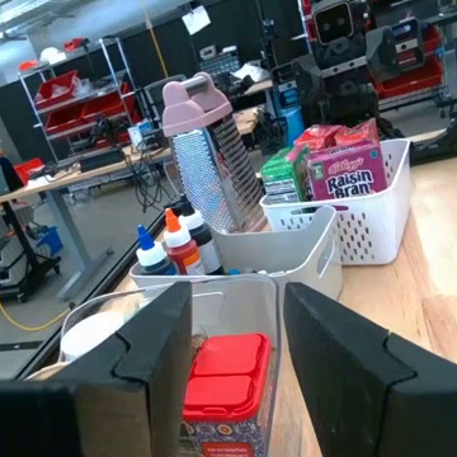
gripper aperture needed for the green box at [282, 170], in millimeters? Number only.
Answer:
50
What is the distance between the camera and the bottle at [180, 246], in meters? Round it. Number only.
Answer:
0.45
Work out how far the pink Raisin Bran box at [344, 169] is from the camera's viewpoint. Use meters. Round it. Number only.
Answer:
0.43
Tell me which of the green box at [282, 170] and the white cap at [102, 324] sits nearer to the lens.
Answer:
white cap
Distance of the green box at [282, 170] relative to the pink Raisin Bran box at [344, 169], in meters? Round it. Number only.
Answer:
0.07
